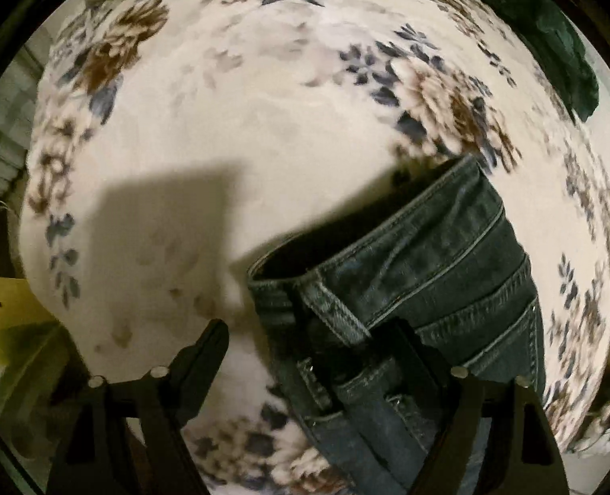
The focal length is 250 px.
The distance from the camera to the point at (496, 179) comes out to 6 inches.
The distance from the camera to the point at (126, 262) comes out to 6 inches.
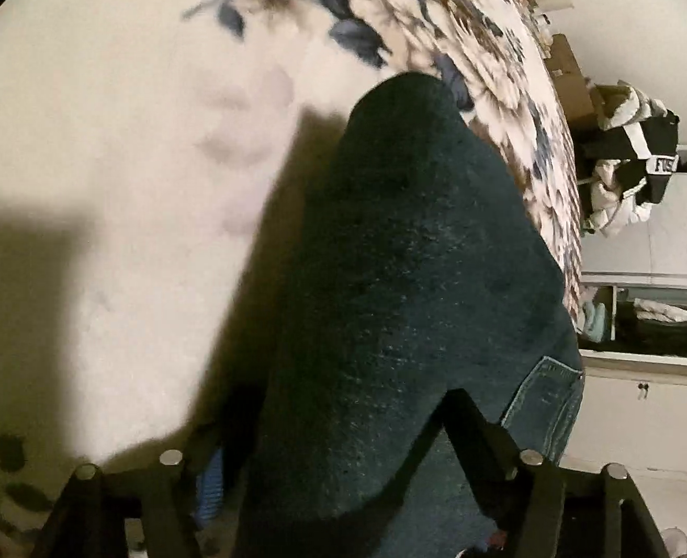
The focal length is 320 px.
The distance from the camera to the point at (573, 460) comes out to 83 inches.
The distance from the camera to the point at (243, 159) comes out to 3 inches.
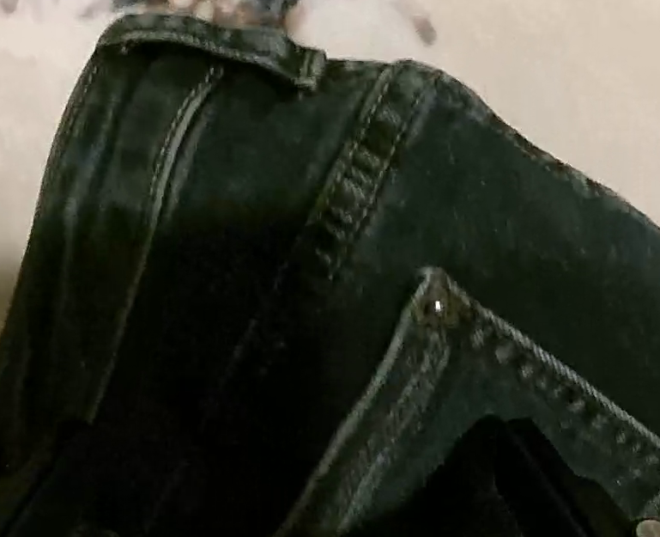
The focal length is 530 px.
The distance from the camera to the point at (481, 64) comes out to 6 inches.
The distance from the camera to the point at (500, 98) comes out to 6 inches.
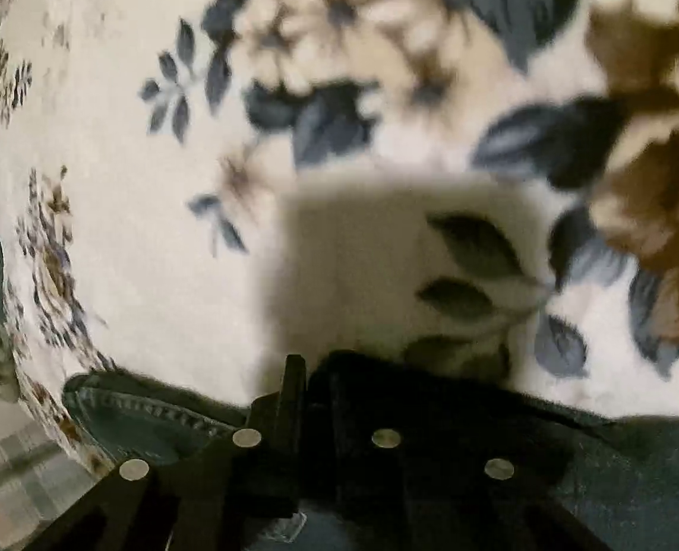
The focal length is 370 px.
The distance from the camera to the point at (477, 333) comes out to 5 inches.
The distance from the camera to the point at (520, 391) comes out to 5 inches.
